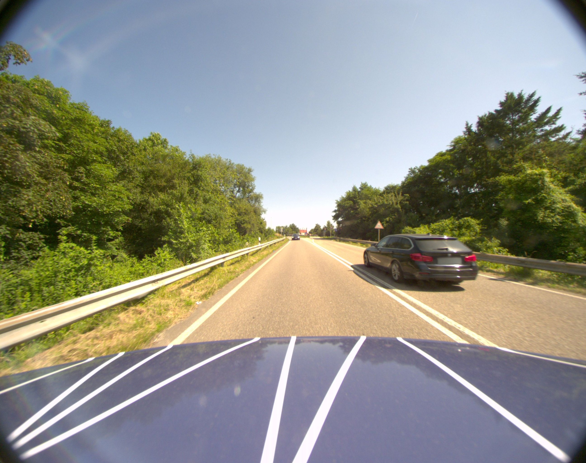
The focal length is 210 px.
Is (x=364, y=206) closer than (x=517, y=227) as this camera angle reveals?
No

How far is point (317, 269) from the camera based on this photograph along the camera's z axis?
9.36m

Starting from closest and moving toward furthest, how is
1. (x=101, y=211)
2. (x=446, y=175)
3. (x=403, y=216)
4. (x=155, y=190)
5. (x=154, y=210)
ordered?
(x=101, y=211)
(x=154, y=210)
(x=155, y=190)
(x=403, y=216)
(x=446, y=175)

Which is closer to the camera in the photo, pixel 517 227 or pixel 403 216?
pixel 517 227

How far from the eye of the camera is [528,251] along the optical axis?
12830 millimetres

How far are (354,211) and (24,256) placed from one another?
134 ft

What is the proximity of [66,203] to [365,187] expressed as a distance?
47.4 meters

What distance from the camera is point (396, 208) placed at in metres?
30.9

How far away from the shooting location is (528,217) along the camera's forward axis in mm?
12453

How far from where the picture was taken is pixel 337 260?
41.1ft

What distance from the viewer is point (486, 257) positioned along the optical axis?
3969 millimetres

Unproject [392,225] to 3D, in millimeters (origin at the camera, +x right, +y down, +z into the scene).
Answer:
(14461, -1241, 30298)

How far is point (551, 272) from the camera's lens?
5958 millimetres

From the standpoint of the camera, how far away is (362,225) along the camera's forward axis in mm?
37987

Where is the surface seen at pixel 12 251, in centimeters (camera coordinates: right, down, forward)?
(-941, 59, 687)

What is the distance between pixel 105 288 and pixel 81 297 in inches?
25.6

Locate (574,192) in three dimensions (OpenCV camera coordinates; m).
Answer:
(19.98, -2.92, 14.69)

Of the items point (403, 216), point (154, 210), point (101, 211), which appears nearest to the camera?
point (101, 211)

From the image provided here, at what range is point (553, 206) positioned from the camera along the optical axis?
40.7 ft

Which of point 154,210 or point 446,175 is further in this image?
point 446,175

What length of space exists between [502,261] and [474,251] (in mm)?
520

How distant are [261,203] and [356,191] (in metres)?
23.5

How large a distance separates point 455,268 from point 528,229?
1493 centimetres
